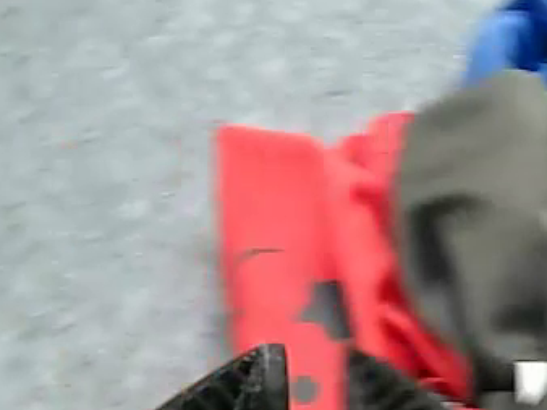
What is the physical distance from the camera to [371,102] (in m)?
0.295

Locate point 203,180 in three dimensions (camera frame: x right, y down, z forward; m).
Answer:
(-0.028, -0.010, 0.295)

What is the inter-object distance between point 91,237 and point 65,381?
5.6cm

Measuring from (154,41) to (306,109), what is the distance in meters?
0.073

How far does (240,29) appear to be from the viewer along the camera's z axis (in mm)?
314

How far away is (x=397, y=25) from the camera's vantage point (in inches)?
11.96

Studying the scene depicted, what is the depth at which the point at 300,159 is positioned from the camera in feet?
0.879

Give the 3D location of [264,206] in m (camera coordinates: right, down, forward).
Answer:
(-0.003, 0.001, 0.262)

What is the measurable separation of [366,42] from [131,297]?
139 millimetres

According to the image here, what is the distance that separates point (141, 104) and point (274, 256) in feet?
0.317

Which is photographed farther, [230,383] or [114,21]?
[114,21]

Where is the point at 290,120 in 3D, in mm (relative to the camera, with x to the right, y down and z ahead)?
(7, -34, 299)

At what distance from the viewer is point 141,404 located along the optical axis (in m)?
0.271

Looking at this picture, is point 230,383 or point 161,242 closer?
point 230,383

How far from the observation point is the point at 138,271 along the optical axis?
0.942ft

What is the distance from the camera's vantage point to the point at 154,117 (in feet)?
1.006

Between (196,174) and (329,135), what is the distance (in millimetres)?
55

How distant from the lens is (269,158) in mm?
269

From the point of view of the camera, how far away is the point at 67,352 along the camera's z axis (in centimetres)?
28.1

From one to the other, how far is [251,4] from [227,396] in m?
0.233
